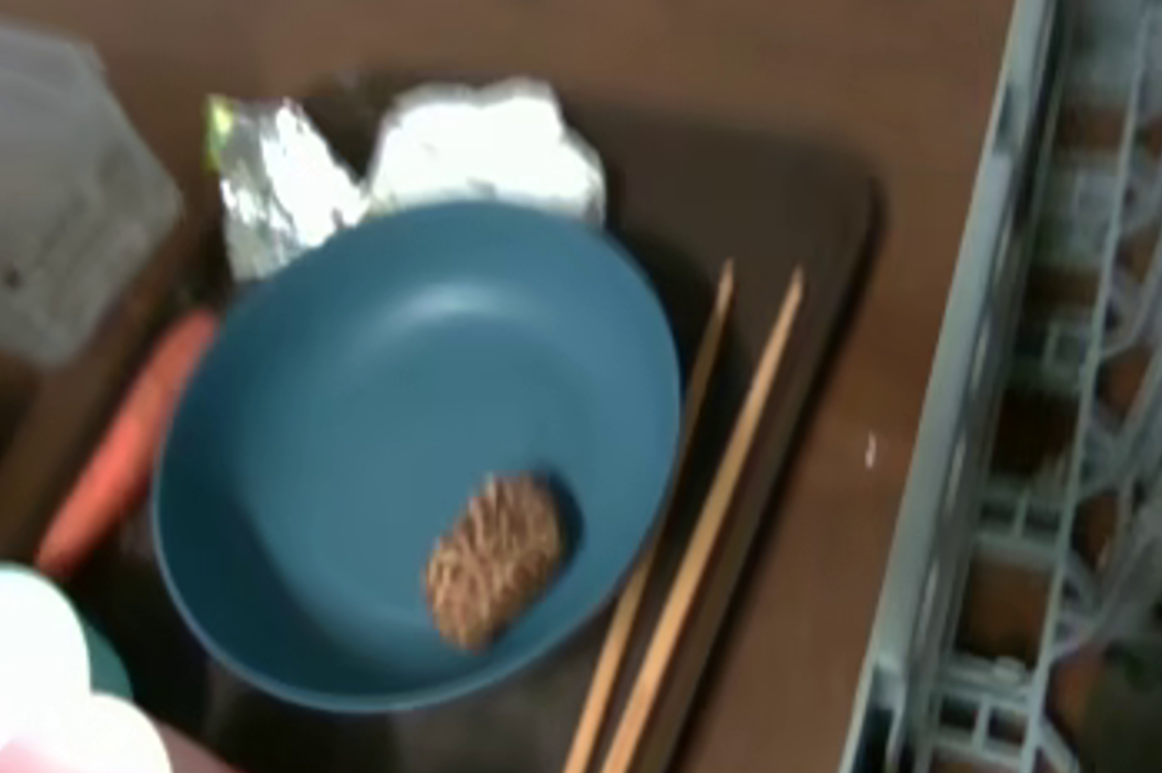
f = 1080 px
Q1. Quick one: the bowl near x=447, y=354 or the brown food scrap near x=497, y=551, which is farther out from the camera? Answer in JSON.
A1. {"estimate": "bowl"}

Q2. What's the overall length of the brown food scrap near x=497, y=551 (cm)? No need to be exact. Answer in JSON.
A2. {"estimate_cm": 6}

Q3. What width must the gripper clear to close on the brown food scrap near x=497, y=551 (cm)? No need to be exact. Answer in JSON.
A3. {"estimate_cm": 4}

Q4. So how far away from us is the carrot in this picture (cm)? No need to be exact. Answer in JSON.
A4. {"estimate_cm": 46}

